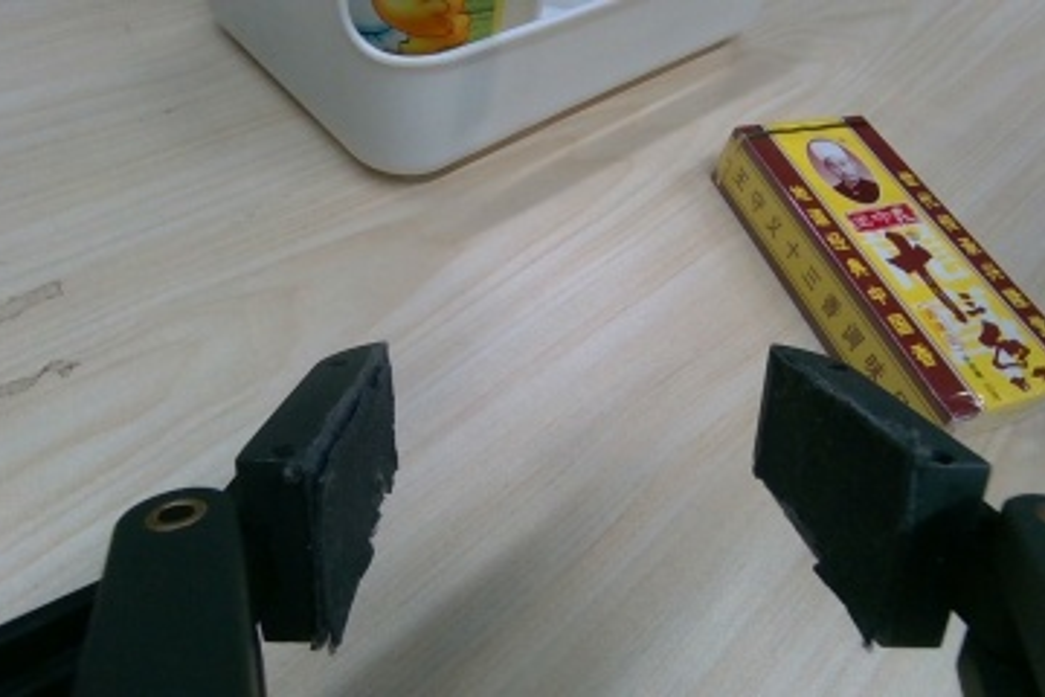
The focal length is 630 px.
**Question:** If this photo were printed and then turned round through a full circle, which side would the box at (x=912, y=303) be on, left or right?
**Answer:** right

**Question:** If this image were projected onto a see-through screen, is the box at (x=912, y=303) on the left or right for viewers on the projector's side?
**Answer:** right

